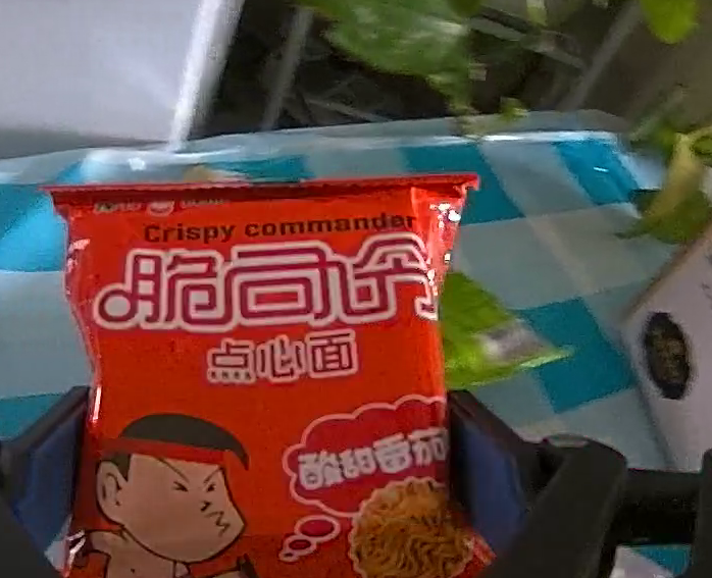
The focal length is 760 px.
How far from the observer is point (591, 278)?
38.4 cm

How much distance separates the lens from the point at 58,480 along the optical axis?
0.115 meters

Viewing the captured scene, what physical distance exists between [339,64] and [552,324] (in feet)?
1.718

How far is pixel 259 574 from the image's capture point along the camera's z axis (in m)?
0.119

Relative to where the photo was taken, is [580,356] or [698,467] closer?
[698,467]

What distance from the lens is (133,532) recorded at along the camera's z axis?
119mm

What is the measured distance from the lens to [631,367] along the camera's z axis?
352mm

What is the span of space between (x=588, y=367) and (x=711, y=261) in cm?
7.7

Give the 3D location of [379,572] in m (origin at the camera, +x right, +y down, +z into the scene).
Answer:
(0.005, 0.047, 0.121)

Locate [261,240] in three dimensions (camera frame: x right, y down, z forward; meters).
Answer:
(-0.018, -0.009, 0.141)

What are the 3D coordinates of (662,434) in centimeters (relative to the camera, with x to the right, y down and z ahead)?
(14.1, 6.8, 32.5)

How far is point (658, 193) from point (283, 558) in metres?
0.327

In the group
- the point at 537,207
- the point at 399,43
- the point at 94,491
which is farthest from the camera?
the point at 537,207

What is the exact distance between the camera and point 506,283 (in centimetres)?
36.2

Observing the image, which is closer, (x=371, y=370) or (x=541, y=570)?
(x=541, y=570)

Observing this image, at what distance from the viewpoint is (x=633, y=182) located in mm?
457

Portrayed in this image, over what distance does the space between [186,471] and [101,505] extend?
0.052ft

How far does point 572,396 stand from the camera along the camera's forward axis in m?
0.329

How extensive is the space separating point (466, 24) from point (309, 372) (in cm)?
14.1

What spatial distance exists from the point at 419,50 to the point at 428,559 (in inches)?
6.25

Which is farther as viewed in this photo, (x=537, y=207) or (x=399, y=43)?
(x=537, y=207)

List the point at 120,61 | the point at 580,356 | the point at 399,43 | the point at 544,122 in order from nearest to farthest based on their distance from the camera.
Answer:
the point at 399,43 < the point at 120,61 < the point at 580,356 < the point at 544,122

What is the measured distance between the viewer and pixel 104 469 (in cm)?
12.3
